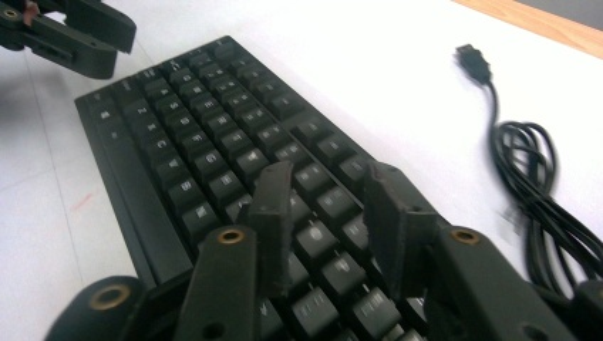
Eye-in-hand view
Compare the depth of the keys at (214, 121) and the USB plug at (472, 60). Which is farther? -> USB plug
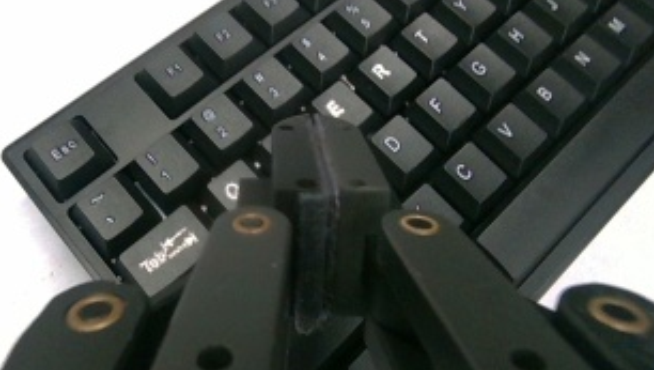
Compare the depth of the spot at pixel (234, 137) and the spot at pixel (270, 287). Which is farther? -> spot at pixel (234, 137)
